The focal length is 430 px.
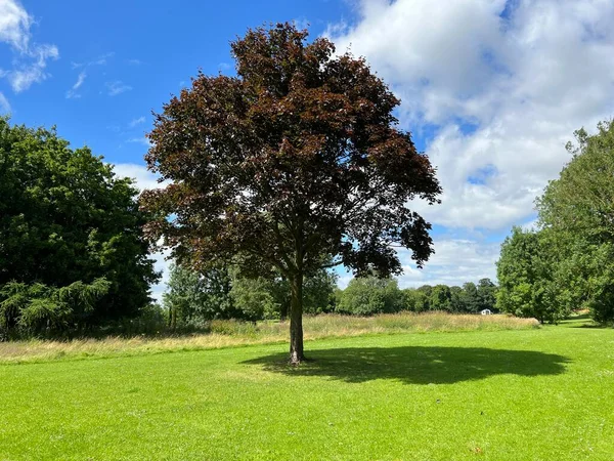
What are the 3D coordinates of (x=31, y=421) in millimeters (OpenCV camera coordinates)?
(-4891, 3385, 7566)

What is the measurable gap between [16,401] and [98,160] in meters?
24.1

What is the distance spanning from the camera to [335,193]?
448 inches

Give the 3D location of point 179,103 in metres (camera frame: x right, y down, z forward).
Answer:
(-3.72, -3.69, 12.47)

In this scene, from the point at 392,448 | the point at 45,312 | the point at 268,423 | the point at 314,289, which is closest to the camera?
the point at 392,448

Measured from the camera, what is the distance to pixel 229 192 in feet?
40.1

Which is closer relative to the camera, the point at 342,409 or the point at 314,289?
the point at 342,409

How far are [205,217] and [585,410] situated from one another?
10.1 m

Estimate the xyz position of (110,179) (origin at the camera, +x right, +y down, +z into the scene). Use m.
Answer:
(-14.44, -3.71, 31.28)

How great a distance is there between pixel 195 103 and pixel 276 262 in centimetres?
539

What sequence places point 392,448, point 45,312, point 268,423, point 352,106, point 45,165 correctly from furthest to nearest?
point 45,165 → point 45,312 → point 352,106 → point 268,423 → point 392,448

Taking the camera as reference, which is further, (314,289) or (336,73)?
(314,289)

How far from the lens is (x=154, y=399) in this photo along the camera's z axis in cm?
930

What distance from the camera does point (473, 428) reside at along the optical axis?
695 cm

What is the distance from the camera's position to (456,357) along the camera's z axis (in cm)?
1543

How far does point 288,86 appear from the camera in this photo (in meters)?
13.0

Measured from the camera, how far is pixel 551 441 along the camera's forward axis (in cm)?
639

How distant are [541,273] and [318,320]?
1040 inches

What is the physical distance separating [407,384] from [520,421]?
3494 millimetres

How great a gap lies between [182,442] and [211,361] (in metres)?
9.86

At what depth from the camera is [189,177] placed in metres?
12.2

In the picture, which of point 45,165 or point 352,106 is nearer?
point 352,106

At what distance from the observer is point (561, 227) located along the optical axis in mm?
39031
